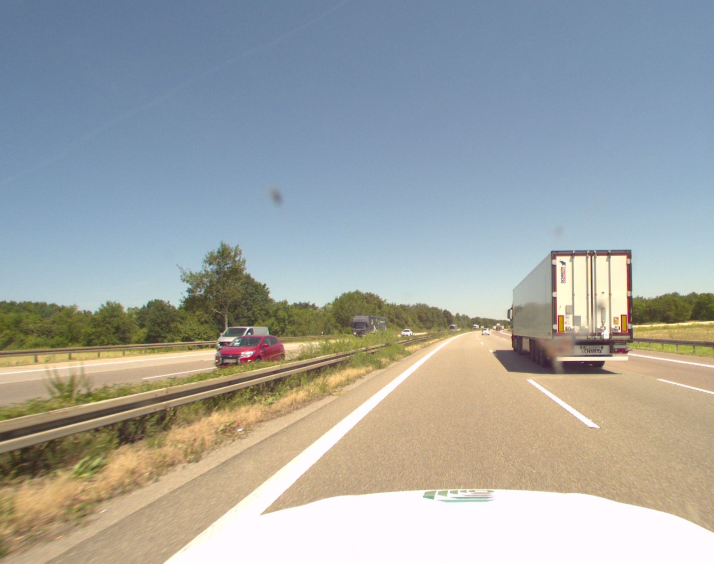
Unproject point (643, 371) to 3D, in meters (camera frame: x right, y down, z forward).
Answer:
(9.65, 2.93, 12.91)

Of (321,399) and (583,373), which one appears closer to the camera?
(321,399)

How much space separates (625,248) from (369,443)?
34.7ft

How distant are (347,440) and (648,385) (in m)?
8.38

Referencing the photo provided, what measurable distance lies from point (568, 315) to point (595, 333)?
0.97m

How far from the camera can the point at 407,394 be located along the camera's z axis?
32.3ft

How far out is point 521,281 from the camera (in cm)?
2160

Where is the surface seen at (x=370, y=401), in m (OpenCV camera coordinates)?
(0.33, 2.49, 9.23)

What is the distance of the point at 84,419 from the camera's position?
18.4 feet

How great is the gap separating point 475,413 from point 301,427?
2959mm

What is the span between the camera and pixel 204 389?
790 centimetres

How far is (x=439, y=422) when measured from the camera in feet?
22.4

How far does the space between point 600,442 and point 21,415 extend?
252 inches

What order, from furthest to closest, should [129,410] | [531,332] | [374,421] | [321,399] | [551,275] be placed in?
[531,332] > [551,275] > [321,399] > [374,421] > [129,410]

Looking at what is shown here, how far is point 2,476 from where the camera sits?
16.5ft

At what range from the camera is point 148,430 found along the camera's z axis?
6.63 meters

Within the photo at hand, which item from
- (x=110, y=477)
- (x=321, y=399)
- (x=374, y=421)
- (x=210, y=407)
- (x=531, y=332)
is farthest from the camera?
(x=531, y=332)

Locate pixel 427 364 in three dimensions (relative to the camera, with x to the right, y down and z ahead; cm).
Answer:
(306, 347, 1820)

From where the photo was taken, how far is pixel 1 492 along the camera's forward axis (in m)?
4.57

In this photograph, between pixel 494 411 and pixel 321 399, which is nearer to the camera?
pixel 494 411

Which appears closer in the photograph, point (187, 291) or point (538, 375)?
point (538, 375)

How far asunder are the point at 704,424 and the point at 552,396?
3300 millimetres

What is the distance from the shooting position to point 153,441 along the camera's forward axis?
20.1 ft
